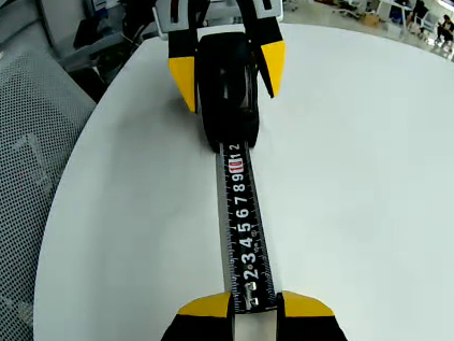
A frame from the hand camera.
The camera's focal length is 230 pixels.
How wide is the black tape measure at pixel (x=251, y=286) where the fingers would close on it? Reply in plain English. -> The span of the black tape measure at pixel (x=251, y=286) from edge to edge is 0.023 m.
distance from camera to the black tape measure at pixel (x=251, y=286)? Reply in plain English. -> The camera sees the black tape measure at pixel (x=251, y=286) at a depth of 0.118 m.
